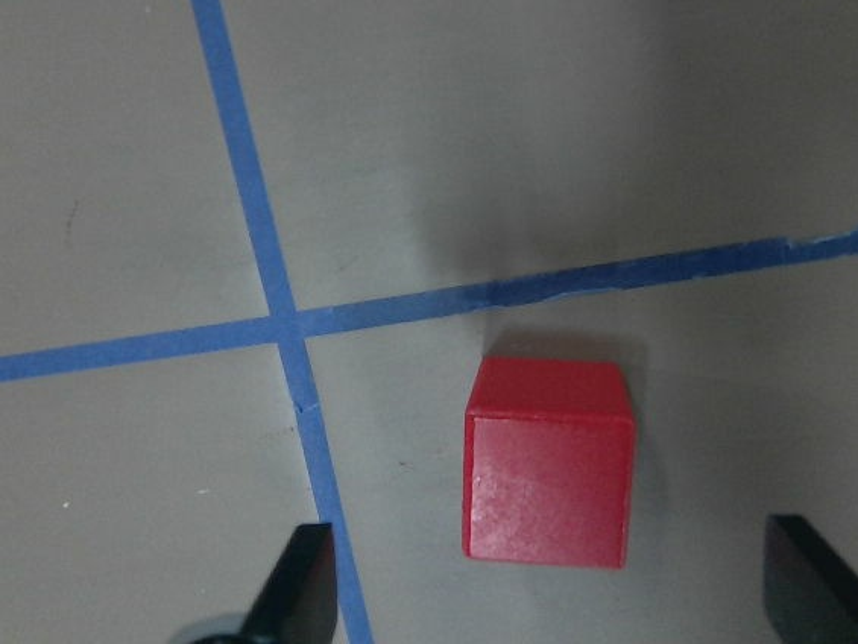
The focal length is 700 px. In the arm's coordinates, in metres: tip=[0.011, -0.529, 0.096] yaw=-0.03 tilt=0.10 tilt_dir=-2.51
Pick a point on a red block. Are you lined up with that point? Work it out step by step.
Red block: pixel (548, 465)
Where the gripper would land: (546, 455)
Error right in the picture: about 0.001 m
Error up in the picture: about -0.003 m
Picture right, in the arm's axes = (cos(yaw), sin(yaw)) = (cos(-0.03), sin(-0.03)) = (1.000, -0.030)
Picture up, in the arm's axes = (-sin(yaw), cos(yaw)) = (0.030, 1.000)
Move = error right * picture right + error up * picture up = 0.001 * (1.000, -0.030) + (-0.003) * (0.030, 1.000) = (0.001, -0.003) m
Target = tip + move = (0.011, -0.529) + (0.001, -0.003) = (0.012, -0.532) m
Length of the move = sqrt(0.001^2 + (-0.003)^2) = 0.003 m
Lined up (within 0.02 m)? 0.003 < 0.02, so yes
